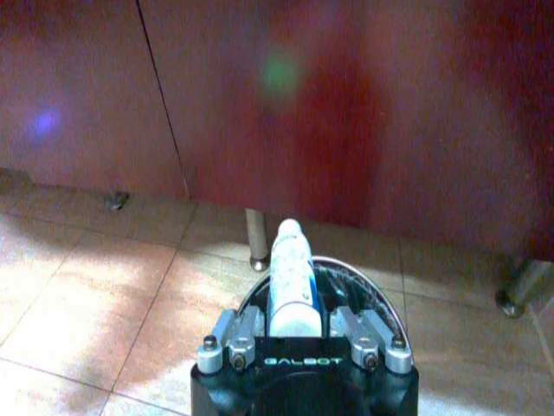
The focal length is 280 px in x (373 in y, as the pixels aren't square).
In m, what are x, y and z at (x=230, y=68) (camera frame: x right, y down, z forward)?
(-0.075, -0.165, 0.429)

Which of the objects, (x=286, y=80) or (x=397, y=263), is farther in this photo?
(x=397, y=263)

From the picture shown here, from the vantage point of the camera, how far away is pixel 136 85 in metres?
0.480

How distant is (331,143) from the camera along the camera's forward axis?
0.458 metres

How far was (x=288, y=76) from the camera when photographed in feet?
1.364

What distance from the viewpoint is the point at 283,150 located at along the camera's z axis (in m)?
0.485

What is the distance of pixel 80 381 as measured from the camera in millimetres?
614

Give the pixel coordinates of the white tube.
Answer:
[290, 278]

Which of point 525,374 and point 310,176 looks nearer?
point 310,176

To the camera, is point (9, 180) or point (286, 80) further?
point (9, 180)

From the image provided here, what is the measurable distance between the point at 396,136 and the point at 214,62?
0.290m

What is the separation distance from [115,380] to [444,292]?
786mm

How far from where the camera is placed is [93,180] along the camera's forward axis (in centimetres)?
64.3

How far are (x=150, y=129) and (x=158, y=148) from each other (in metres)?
0.032

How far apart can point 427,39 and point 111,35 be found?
1.527ft

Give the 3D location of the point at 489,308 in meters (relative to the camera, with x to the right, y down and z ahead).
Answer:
(0.505, 0.172, 0.673)

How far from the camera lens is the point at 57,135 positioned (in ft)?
1.949

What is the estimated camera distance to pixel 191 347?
0.648 meters
